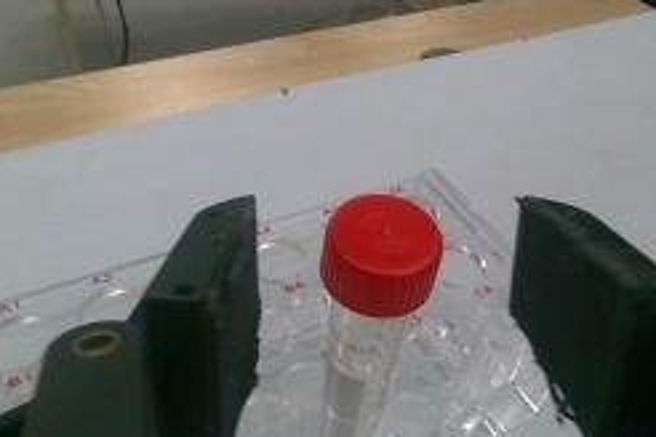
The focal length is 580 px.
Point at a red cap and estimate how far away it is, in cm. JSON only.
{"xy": [380, 259], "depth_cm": 9.7}
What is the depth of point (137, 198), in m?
0.29
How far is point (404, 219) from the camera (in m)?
0.10
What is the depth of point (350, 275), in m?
0.10
